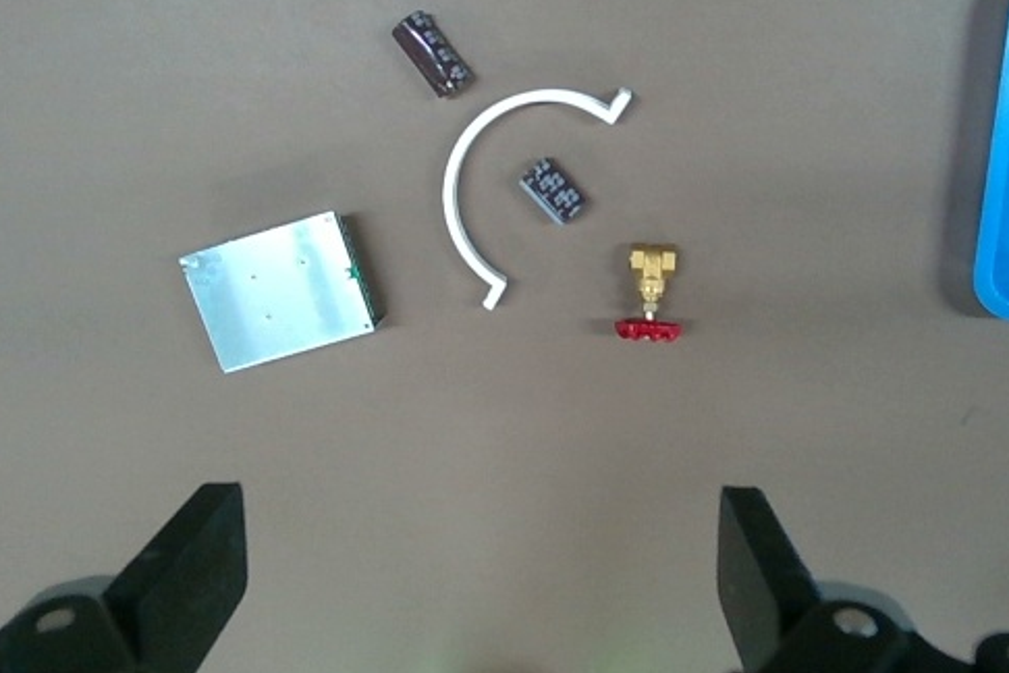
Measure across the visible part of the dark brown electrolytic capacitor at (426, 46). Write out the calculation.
Physical size ≈ 6.4 cm
Edges: (407, 19), (458, 90)
Size in pixels = sqrt((458 - 407)^2 + (90 - 19)^2) = 87 px
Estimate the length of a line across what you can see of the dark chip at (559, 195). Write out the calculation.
Physical size ≈ 5.0 cm
Edges: (532, 167), (577, 213)
Size in pixels = sqrt((577 - 532)^2 + (213 - 167)^2) = 64 px
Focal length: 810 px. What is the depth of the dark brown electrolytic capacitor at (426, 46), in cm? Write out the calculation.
Depth = focal length * physical size / size in pixels = 810 * 6.4 / 87 = 59.6 cm
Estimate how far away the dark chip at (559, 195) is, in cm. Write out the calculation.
Depth = focal length * physical size / size in pixels = 810 * 5.0 / 64 = 63.3 cm
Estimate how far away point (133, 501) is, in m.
0.698
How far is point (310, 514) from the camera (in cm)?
69.4
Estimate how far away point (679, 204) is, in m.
0.634
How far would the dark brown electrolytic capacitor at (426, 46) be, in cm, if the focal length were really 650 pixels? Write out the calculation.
Depth = focal length * physical size / size in pixels = 650 * 6.4 / 87 = 47.8 cm
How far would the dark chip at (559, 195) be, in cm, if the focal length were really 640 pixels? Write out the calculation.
Depth = focal length * physical size / size in pixels = 640 * 5.0 / 64 = 50.0 cm
